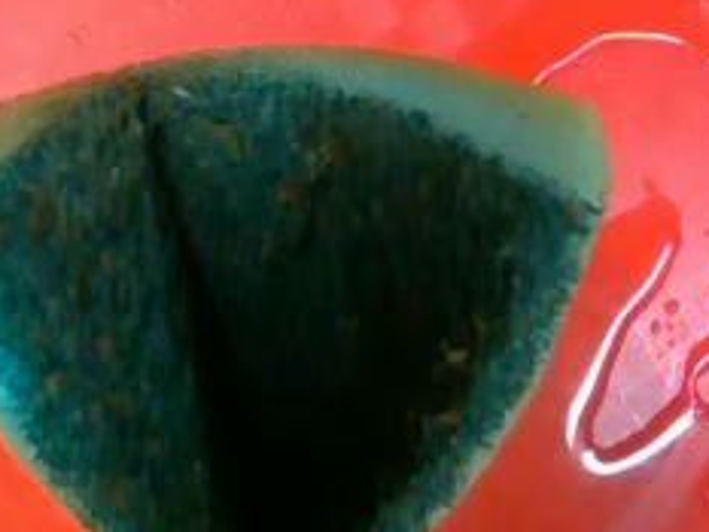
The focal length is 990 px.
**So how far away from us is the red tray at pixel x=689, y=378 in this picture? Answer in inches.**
~10.5 in

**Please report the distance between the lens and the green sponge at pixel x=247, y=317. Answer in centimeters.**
~7.7 cm

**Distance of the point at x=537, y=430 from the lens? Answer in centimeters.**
~25.6 cm

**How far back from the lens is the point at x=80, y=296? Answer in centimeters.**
~6.9 cm

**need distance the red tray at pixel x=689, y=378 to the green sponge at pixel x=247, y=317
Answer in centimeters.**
~21.4 cm

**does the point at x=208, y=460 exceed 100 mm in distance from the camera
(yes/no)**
no

